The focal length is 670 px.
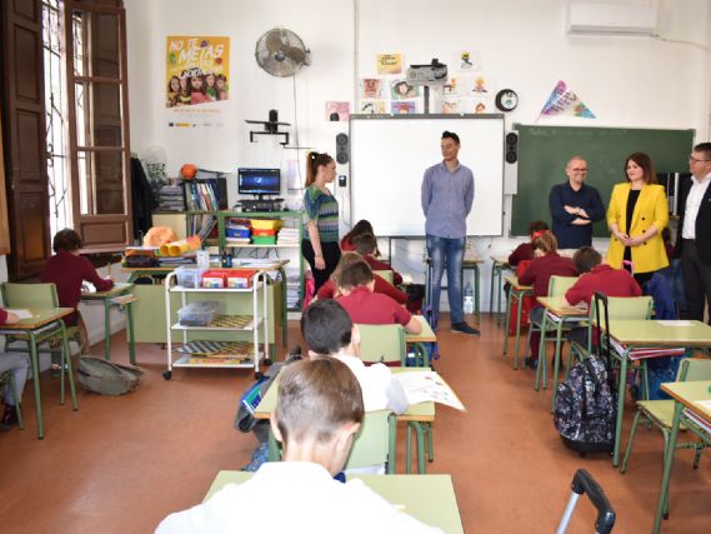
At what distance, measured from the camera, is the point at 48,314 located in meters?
3.78

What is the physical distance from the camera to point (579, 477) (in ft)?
4.40

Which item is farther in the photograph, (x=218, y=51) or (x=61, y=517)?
(x=218, y=51)

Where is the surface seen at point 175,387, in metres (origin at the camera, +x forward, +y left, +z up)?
(4.57, 1.23, -0.82)

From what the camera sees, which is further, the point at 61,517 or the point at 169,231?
the point at 169,231

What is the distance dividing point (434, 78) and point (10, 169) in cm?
384

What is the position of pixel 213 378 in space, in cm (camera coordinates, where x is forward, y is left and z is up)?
(480, 102, -80)

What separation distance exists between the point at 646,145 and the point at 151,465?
19.1 ft

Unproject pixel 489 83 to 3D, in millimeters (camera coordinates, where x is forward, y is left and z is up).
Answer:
(6829, -1378, 1892)

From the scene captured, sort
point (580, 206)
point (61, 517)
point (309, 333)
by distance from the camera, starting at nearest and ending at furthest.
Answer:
point (309, 333), point (61, 517), point (580, 206)

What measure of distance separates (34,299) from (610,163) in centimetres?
555

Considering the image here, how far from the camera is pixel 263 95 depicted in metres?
6.84

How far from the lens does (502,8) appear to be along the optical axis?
6787 millimetres

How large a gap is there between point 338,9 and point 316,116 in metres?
1.10

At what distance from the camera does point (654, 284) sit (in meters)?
4.04

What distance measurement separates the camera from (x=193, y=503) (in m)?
2.86

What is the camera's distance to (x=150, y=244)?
5.42 m

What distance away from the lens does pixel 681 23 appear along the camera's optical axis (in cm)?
674

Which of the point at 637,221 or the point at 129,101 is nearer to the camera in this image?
the point at 637,221

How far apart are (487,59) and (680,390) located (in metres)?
5.16

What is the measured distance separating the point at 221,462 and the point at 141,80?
4724 mm

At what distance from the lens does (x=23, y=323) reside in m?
3.56

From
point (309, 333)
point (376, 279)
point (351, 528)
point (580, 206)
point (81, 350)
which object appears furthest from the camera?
point (580, 206)
